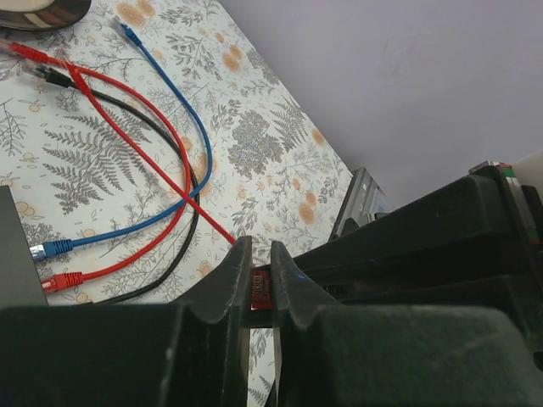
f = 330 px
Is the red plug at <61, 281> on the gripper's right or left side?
left

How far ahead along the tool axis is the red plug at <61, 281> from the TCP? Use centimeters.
around 4.4 cm

